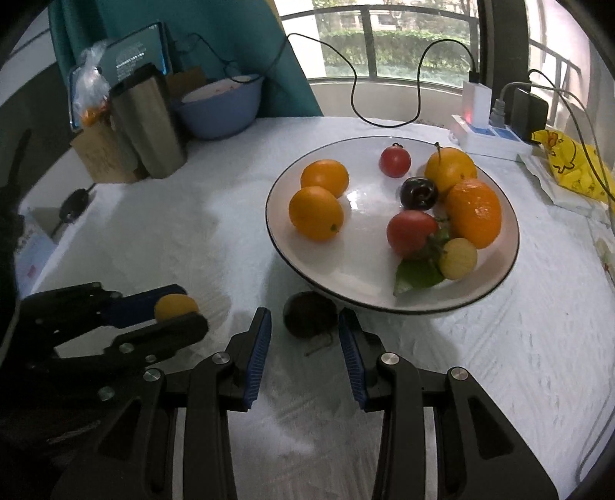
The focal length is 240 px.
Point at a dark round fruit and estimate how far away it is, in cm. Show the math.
Pixel: (309, 314)
Endpoints: (283, 316), (336, 313)
Apparent span = sqrt((336 - 283)^2 + (316 - 313)^2) = 53 px
Real span: about 2.7 cm
Depth = focal length * real span / apparent span = 240 * 2.7 / 53 = 12.2 cm
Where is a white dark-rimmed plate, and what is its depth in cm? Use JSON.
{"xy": [496, 269], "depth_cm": 9.8}
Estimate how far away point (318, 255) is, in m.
0.147
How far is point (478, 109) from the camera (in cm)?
18.8
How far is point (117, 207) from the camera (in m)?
0.273
